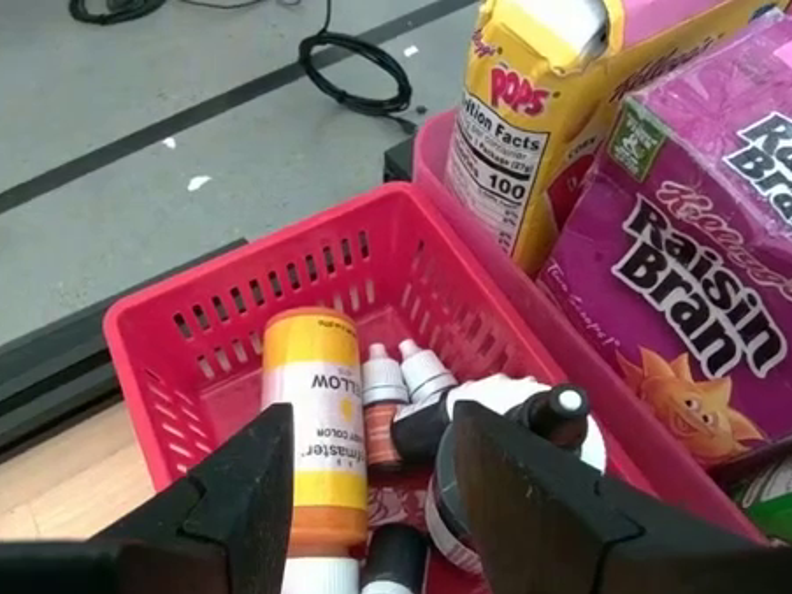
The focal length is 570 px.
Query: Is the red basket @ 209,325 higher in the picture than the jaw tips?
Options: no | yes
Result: yes
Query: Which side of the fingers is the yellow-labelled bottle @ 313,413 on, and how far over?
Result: Left by 12 mm.
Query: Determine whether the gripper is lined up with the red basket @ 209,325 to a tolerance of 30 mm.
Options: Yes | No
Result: No
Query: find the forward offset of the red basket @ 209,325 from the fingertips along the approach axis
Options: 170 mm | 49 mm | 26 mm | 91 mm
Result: 91 mm
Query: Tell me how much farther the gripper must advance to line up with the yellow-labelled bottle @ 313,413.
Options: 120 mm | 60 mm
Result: 60 mm
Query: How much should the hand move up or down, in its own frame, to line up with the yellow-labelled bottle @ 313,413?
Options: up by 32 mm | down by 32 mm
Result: down by 32 mm
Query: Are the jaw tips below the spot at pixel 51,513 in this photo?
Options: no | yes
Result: no
